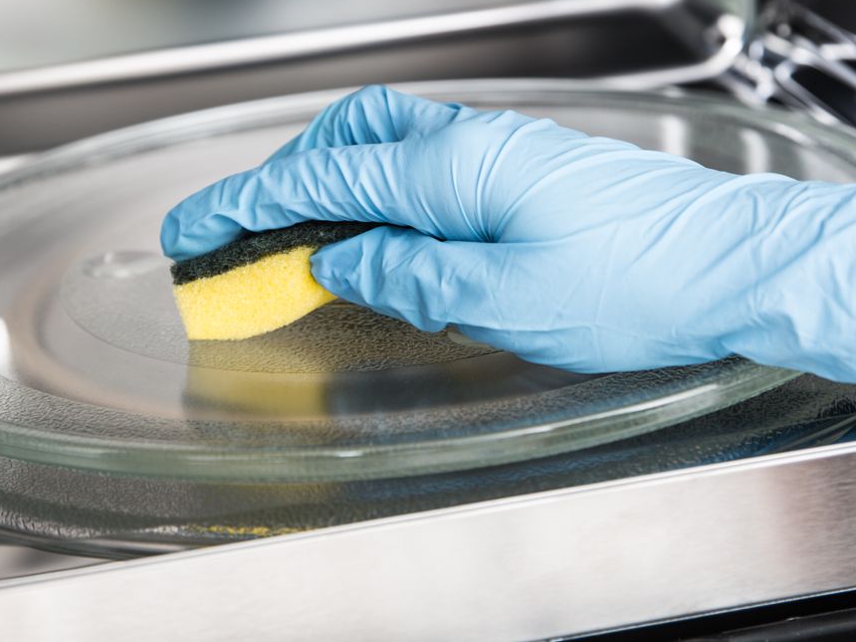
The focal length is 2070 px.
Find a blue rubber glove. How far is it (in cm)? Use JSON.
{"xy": [612, 242], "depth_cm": 55.5}
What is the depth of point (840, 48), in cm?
76.1
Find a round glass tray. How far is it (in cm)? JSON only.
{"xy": [293, 398], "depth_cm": 54.7}
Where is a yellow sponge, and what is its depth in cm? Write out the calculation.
Location: (254, 282)
Edges: (182, 315), (373, 225)
Size in the image = √((373 - 182)² + (315 - 225)²) = 211 px
Physical size ≈ 6.0 cm
Distance = focal length · physical size / size in the image = 2070 · 6.0 / 211 = 58.9 cm
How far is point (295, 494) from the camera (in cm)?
51.5
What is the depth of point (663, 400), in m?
0.523
